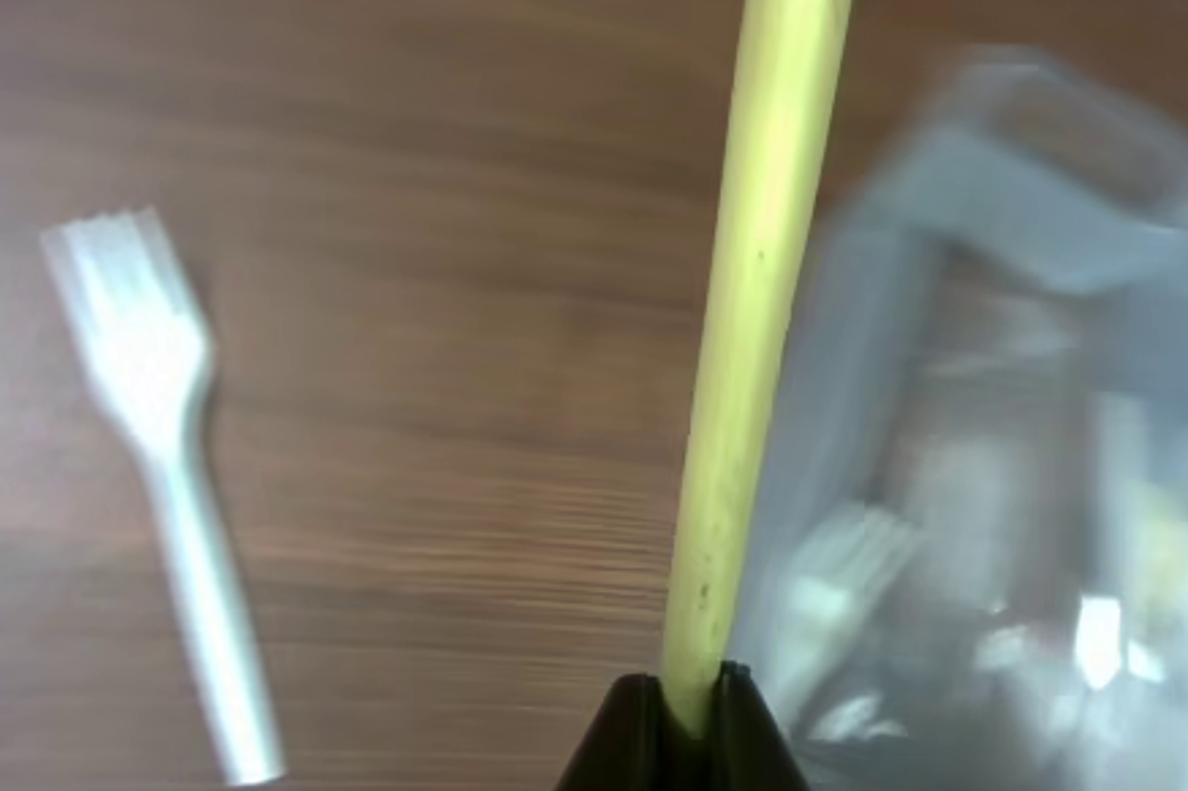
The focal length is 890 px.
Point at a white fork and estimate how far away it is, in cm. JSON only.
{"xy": [131, 308], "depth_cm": 26.4}
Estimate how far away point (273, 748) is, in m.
0.260
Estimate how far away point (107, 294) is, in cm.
26.3
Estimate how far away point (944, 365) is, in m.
0.344
